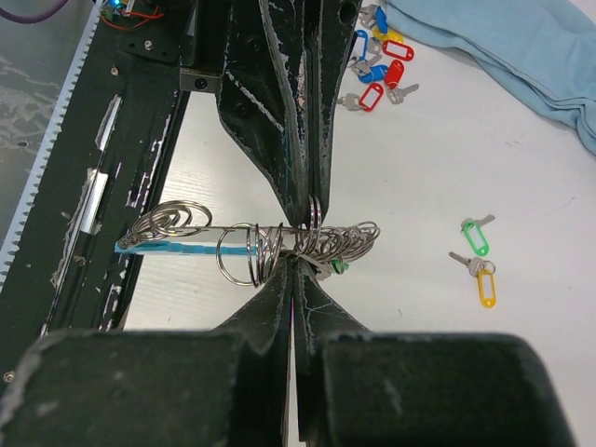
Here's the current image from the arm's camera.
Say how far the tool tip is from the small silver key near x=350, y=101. ~15.4 in
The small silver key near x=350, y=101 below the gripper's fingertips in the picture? No
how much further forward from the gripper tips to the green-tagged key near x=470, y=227 ~8.5 in
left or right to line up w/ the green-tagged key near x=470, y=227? Right
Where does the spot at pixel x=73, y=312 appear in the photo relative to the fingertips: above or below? Below
